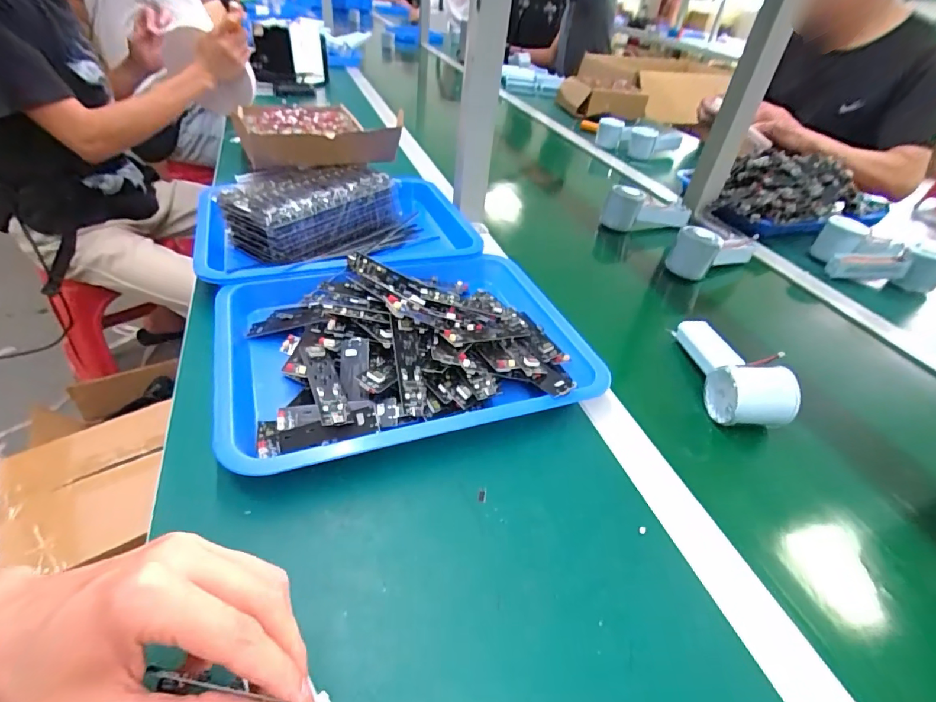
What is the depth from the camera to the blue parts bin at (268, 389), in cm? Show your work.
Edges: (212, 446), (608, 367)
Physical span across the line of sight ≈ 39.7 cm
Span in the image = √((608 - 212)² + (446 - 367)²) = 404 px
Focal length ≈ 470 px
Distance = focal length · physical span / span in the image = 470 · 39.7 / 404 = 46.2 cm
